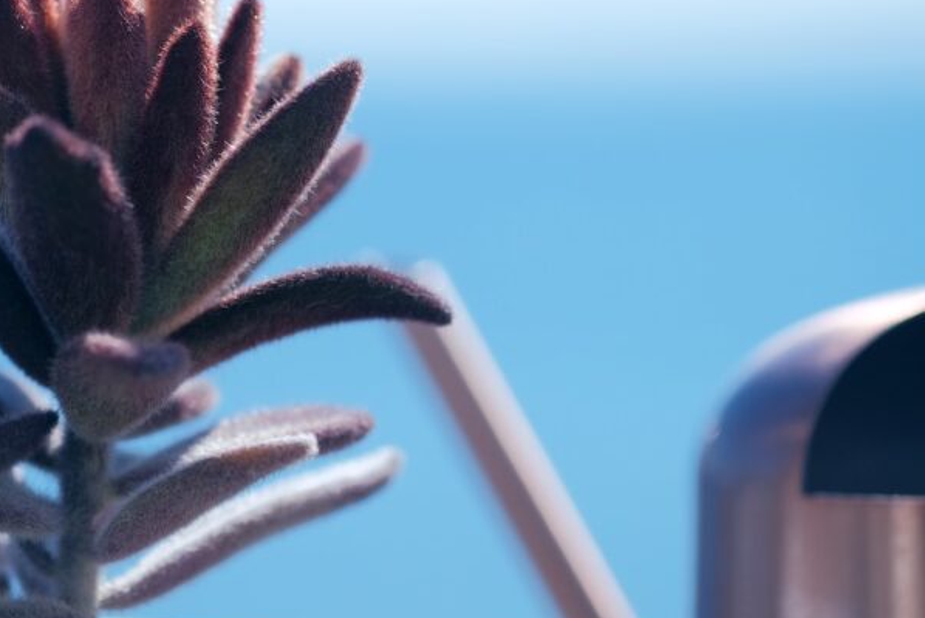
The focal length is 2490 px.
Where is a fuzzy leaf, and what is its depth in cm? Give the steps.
Location: (249, 525)
Endpoints: (98, 600), (398, 454)
Size in the image = sqrt((398 - 98)^2 + (600 - 454)^2) = 334 px
Real size: about 4.7 cm
Depth = focal length * real size / size in the image = 2490 * 4.7 / 334 = 35.0 cm
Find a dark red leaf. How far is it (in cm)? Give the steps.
Location: (305, 309)
Endpoints: (172, 333), (429, 290)
Size in the image = sqrt((429 - 172)^2 + (333 - 290)^2) = 261 px
Real size: about 3.3 cm
Depth = focal length * real size / size in the image = 2490 * 3.3 / 261 = 31.5 cm
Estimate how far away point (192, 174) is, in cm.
31.7
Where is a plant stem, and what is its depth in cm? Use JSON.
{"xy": [79, 556], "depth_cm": 32.6}
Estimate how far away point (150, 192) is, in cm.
31.7
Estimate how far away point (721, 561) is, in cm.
33.7
